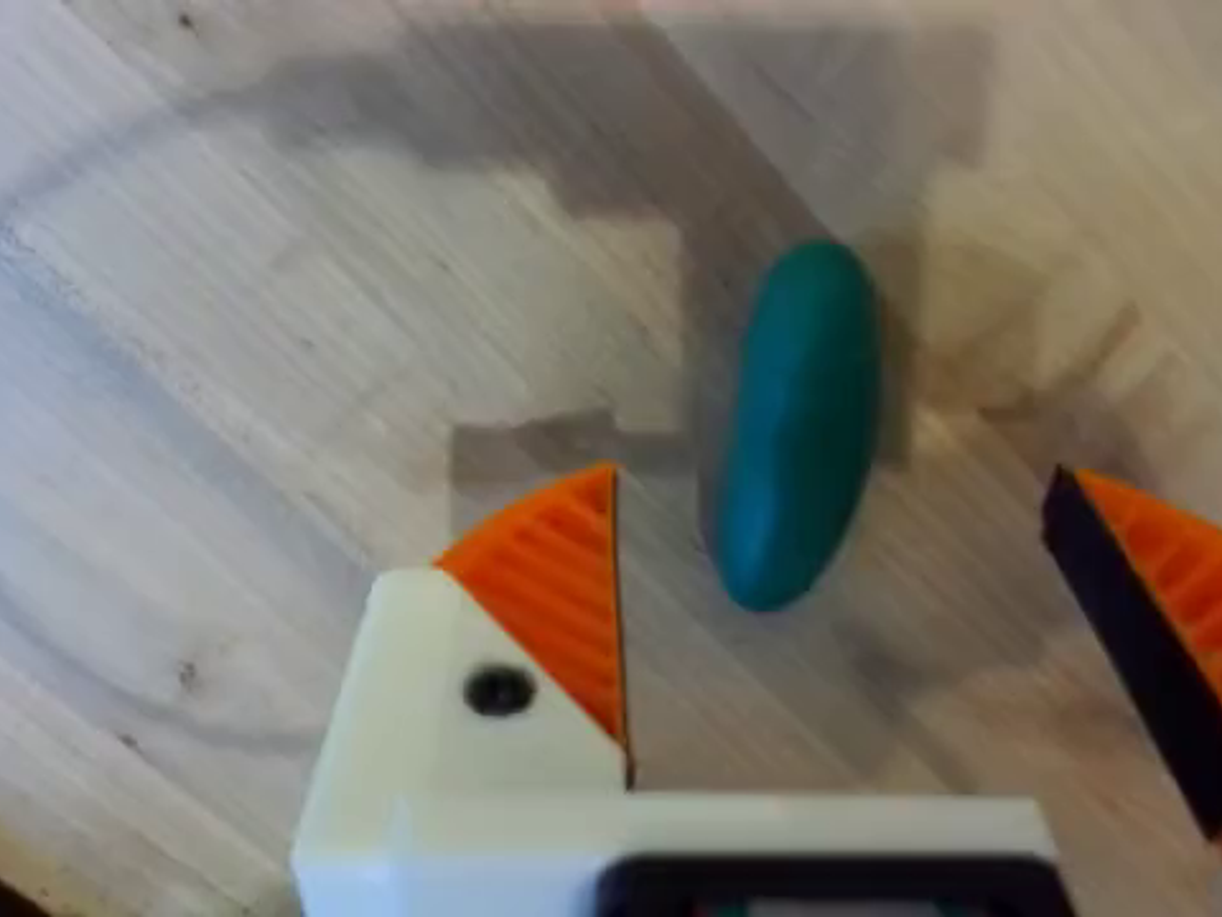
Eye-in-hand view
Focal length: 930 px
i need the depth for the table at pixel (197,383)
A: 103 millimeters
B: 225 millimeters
B
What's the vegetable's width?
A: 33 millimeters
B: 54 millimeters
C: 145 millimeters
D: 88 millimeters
A
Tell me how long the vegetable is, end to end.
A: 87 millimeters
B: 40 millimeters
A
